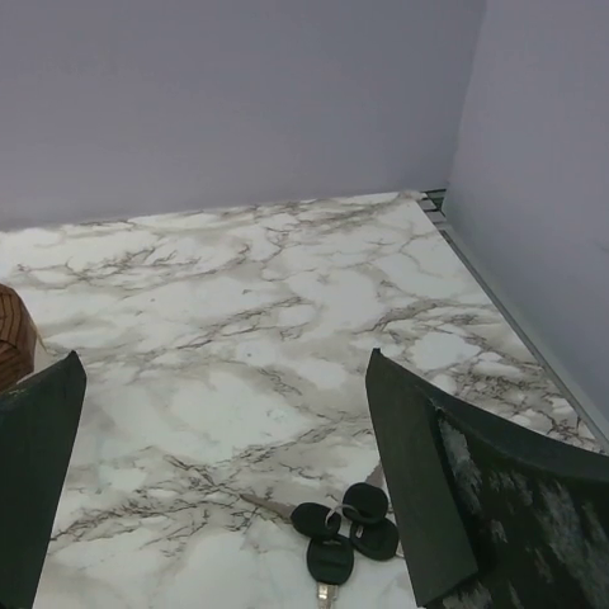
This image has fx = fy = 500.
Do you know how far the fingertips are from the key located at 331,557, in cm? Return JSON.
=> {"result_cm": 19.2}
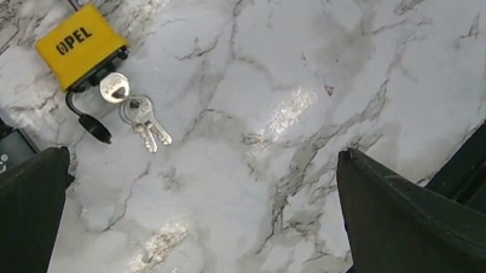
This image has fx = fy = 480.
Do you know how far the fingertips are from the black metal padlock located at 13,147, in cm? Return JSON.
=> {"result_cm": 17.2}
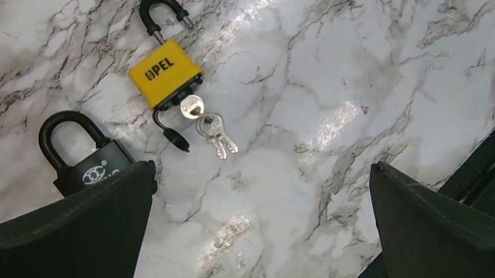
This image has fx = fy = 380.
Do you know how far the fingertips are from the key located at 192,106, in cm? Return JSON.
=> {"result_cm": 15.9}
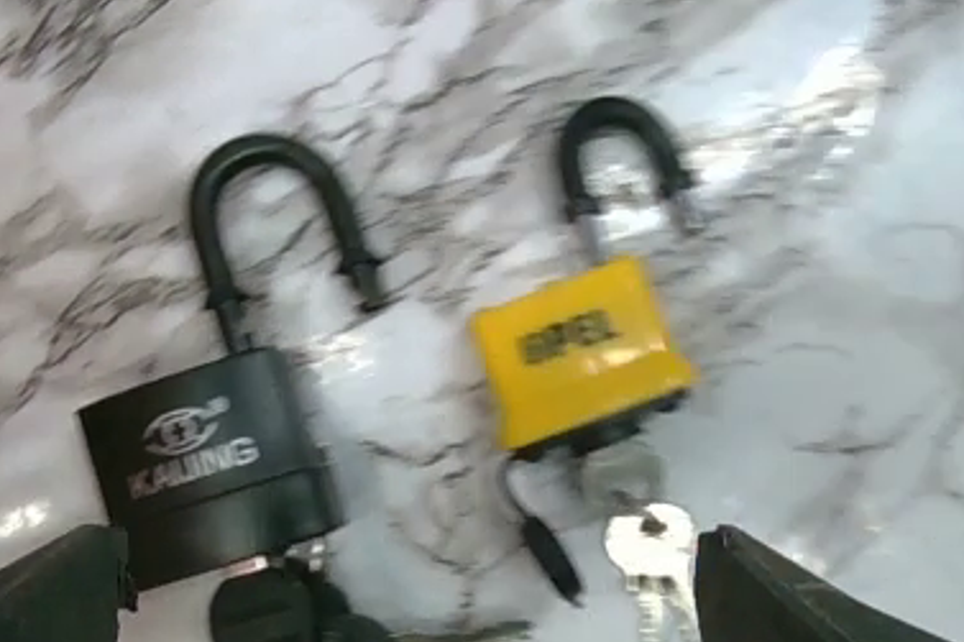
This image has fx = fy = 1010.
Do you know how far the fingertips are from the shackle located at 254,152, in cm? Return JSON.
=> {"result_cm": 13.9}
